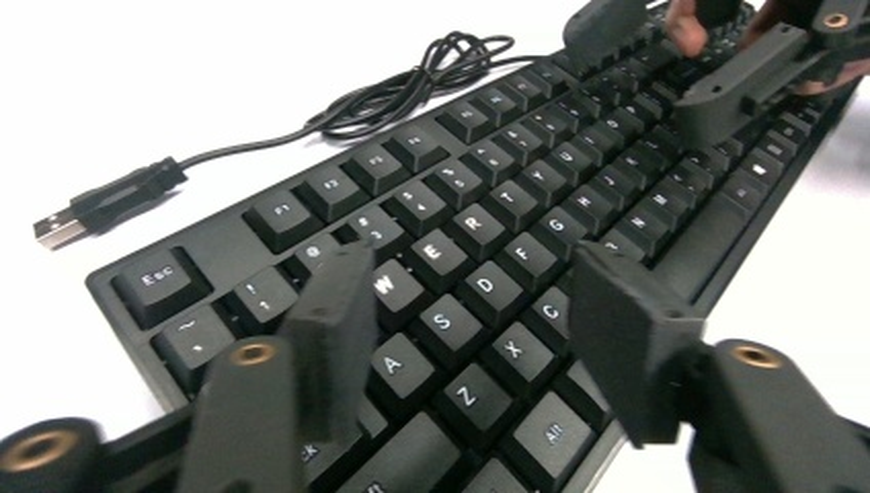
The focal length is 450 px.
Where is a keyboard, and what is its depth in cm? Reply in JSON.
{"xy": [544, 165], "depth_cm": 17.2}
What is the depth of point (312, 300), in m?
0.07
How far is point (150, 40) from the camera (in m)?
0.21
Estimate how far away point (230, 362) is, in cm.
6.5
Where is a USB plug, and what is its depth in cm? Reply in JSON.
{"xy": [95, 210], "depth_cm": 14.1}
